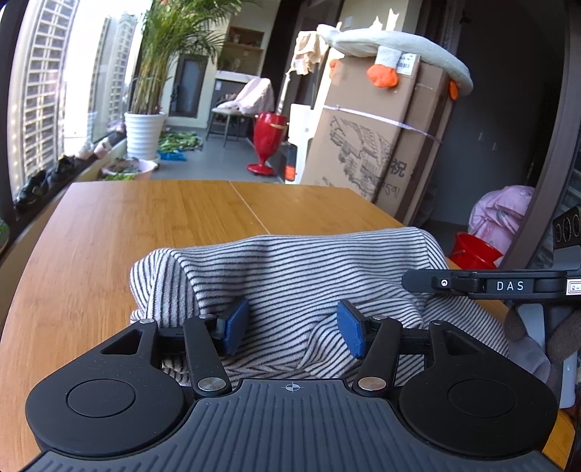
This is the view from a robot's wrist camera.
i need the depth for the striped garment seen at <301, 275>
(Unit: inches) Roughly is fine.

Approx. 7 inches

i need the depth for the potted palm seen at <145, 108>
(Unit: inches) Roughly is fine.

Approx. 62 inches

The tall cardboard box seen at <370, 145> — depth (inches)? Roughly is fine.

Approx. 27 inches

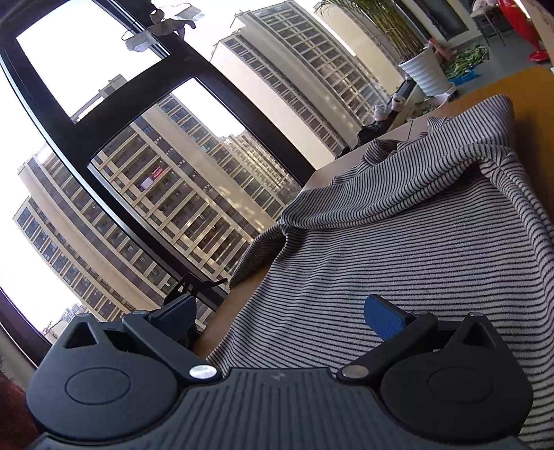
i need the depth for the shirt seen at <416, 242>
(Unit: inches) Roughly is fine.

Approx. 7 inches

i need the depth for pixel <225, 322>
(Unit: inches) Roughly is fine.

Approx. 14 inches

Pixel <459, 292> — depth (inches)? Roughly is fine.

Approx. 5 inches

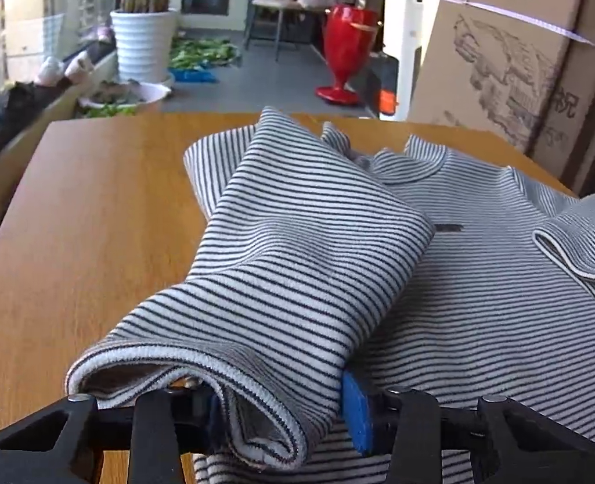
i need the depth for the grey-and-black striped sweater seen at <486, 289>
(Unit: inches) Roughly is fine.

Approx. 9 inches

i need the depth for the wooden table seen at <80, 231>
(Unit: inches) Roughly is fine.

Approx. 9 inches

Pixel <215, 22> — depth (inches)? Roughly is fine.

Approx. 136 inches

